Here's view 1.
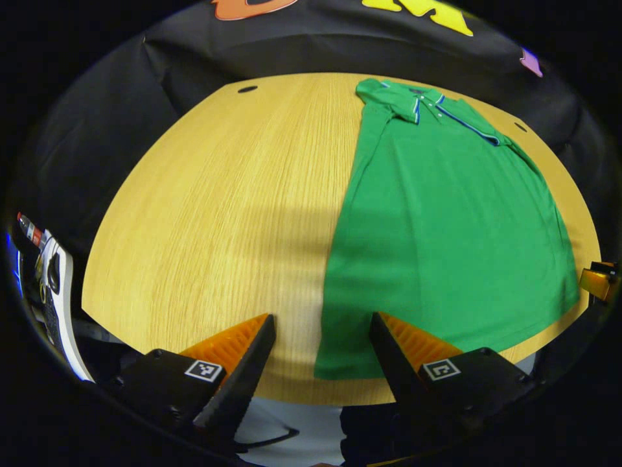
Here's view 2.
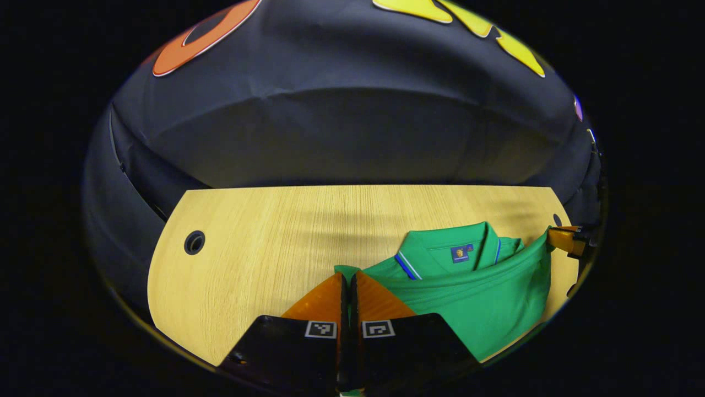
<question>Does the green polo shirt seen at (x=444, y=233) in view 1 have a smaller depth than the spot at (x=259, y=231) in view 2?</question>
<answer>yep</answer>
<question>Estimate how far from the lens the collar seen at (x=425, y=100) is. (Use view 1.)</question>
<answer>29.5 centimetres</answer>
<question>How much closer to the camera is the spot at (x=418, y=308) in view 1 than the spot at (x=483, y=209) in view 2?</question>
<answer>12.1 centimetres</answer>
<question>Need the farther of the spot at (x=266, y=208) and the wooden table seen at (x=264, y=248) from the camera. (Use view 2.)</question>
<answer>the spot at (x=266, y=208)</answer>
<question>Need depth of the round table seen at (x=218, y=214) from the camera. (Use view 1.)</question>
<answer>18.7 centimetres</answer>
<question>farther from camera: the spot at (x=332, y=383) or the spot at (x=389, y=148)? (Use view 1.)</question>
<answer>the spot at (x=389, y=148)</answer>
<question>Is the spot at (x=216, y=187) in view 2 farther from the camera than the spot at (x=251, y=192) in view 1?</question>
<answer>yep</answer>
